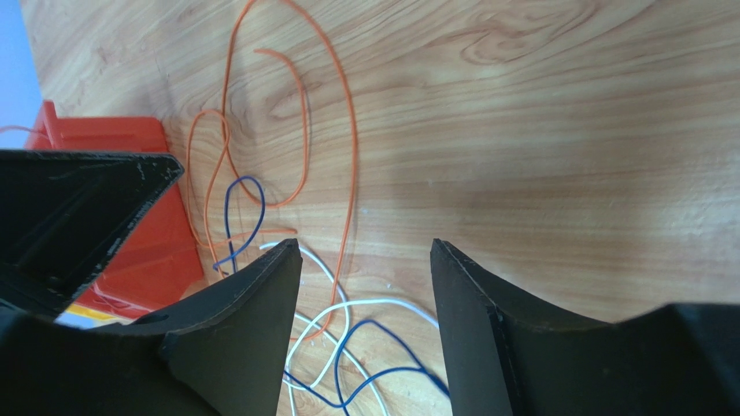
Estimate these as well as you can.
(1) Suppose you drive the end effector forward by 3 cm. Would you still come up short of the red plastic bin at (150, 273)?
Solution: Yep.
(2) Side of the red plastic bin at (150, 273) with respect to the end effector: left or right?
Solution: left
